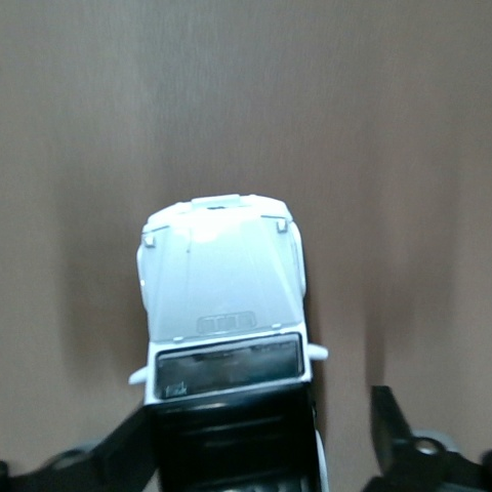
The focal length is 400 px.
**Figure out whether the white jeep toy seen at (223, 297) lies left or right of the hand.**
left

